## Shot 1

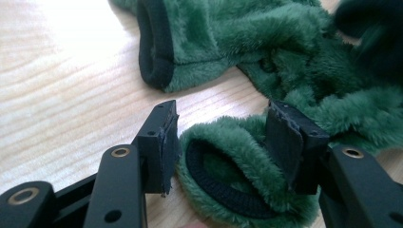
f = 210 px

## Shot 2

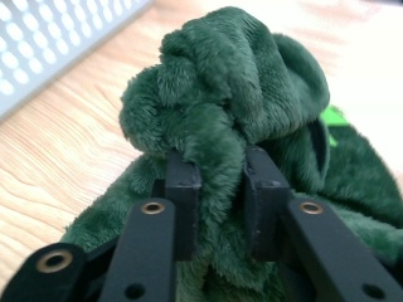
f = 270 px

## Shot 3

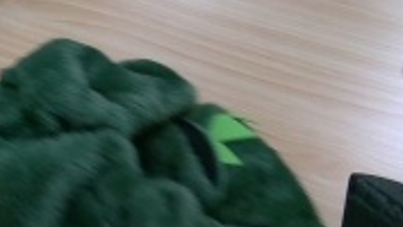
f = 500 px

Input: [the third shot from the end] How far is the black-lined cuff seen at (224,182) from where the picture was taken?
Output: 8.9 cm
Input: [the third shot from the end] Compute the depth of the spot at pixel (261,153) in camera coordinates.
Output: 8.5 cm
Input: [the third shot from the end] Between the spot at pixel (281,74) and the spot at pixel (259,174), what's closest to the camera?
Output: The spot at pixel (259,174)
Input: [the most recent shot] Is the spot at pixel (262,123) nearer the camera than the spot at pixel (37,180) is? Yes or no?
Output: No
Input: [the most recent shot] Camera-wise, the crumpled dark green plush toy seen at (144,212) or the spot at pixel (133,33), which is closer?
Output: The crumpled dark green plush toy seen at (144,212)
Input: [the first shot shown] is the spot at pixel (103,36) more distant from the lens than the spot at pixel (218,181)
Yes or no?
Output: Yes
